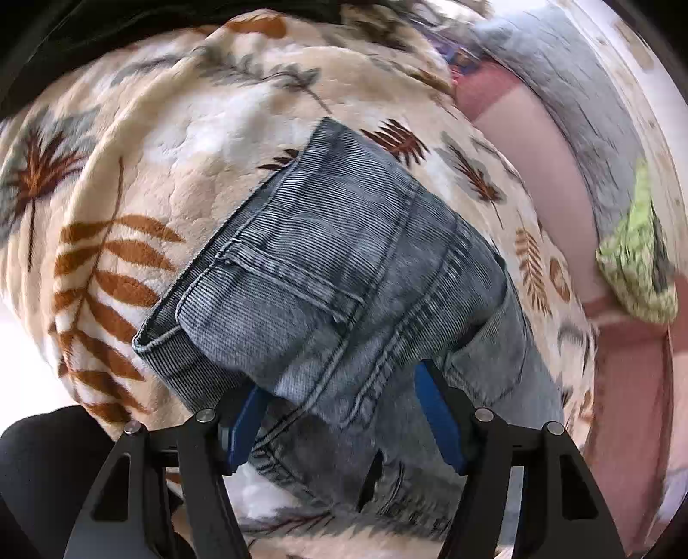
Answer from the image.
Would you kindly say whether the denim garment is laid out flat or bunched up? The denim garment is folded over and bunched up rather than laid out flat.
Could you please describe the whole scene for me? A black gripper with blue pads on its fingers is positioned over a crumpled gray-blue denim garment. The garment lies on a cream blanket printed with brown, rust and gray leaves. Off to the right are gray and green fabrics and a reddish-pink checked cloth.
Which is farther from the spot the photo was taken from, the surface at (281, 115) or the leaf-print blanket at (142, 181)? the surface at (281, 115)
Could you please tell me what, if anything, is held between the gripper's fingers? Nothing clearly gripped yet
